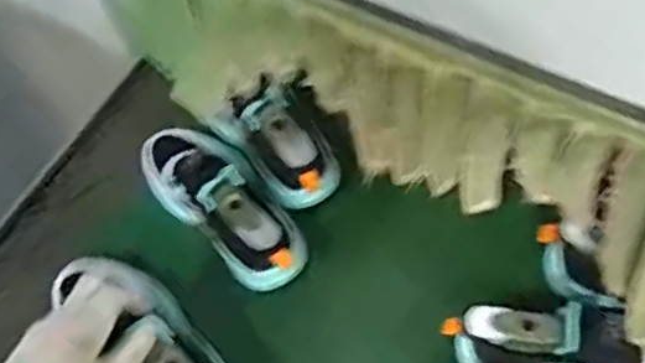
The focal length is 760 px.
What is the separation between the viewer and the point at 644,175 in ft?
1.903

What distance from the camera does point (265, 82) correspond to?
74.7cm

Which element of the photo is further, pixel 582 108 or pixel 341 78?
pixel 341 78

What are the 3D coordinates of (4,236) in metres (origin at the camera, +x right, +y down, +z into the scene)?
(-0.328, 0.058, 0.819)

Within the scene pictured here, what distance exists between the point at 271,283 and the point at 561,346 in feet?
0.916

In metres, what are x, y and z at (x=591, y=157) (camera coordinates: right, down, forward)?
(0.224, -0.019, 0.617)

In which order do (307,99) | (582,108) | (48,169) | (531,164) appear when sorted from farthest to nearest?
(48,169), (307,99), (531,164), (582,108)

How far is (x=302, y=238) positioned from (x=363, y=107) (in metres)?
0.149

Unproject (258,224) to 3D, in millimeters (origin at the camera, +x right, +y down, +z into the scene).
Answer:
(-57, 40, 696)

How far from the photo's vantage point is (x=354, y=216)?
2.520ft

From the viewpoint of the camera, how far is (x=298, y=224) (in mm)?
787

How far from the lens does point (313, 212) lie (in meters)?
0.787

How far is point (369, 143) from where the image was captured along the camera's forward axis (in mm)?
738

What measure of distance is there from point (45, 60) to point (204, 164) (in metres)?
0.311

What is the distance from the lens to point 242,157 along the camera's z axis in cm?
81.5

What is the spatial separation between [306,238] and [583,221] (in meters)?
0.278

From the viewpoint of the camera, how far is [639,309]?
0.635 meters

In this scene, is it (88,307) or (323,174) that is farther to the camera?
(323,174)

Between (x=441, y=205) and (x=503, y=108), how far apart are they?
0.164m

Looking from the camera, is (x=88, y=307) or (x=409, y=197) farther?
(x=409, y=197)

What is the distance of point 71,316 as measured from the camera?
58.9 centimetres

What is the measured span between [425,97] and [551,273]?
23.1 centimetres

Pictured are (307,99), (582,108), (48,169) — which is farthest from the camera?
(48,169)
